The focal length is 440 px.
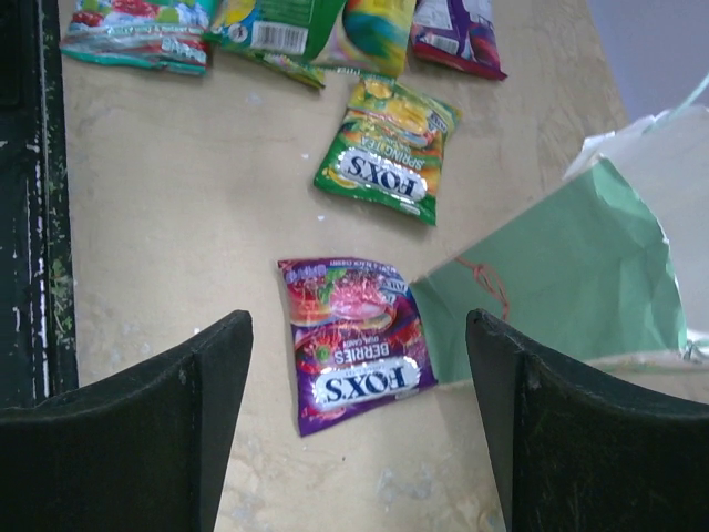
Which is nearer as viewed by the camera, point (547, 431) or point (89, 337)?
point (547, 431)

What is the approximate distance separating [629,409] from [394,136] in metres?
0.433

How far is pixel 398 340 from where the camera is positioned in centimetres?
41.0

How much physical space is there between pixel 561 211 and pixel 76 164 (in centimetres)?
41.7

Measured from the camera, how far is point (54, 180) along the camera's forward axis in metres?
0.394

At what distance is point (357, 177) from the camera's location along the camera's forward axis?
0.458 meters

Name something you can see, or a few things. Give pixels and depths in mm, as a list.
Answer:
- purple packet (352, 338): 395 mm

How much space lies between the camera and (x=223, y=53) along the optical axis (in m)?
0.472

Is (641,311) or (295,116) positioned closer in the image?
(641,311)

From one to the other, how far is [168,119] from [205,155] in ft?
0.174

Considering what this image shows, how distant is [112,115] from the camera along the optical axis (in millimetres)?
423

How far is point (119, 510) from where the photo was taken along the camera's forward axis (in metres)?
0.072

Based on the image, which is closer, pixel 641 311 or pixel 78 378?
pixel 641 311

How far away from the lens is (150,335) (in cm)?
38.3

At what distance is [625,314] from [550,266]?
50 millimetres

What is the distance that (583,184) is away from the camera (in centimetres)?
22.6

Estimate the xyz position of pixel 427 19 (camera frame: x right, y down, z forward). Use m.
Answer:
(0.079, -0.306, 0.523)

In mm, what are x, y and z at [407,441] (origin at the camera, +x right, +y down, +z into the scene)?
(43, 163, 417)
